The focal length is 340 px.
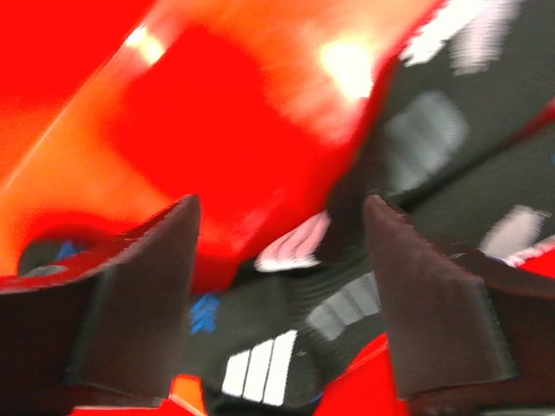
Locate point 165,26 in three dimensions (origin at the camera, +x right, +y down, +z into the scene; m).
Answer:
(-0.062, -0.083, 0.151)

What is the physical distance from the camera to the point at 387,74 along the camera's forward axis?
0.173m

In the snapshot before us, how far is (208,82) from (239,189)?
0.060m

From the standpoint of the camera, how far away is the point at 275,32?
160 mm

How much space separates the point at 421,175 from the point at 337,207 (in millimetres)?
49

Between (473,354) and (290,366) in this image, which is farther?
(290,366)

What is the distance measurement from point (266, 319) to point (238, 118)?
123 mm

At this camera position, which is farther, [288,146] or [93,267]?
[288,146]

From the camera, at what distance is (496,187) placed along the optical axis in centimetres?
17.7

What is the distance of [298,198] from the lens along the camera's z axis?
198 millimetres

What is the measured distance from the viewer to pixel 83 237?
0.188m

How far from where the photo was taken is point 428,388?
3.17 inches

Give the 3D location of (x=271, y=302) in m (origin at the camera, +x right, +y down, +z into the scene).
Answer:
(-0.014, 0.063, 0.200)

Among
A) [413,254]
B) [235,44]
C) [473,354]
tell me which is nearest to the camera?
[473,354]

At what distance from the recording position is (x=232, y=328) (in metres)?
0.202

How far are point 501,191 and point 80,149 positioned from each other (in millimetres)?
232

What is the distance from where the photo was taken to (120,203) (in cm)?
18.5

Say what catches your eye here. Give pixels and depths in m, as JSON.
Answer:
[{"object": "tray", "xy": [173, 130], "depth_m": 0.172}, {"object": "socks", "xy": [286, 347], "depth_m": 0.201}]
